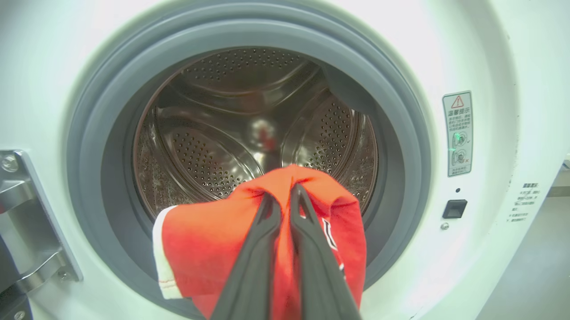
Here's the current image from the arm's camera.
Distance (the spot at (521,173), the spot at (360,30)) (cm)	20.2
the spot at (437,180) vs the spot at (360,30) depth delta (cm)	5.8
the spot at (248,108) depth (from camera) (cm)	50.3
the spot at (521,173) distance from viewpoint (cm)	19.5
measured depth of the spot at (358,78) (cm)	16.4
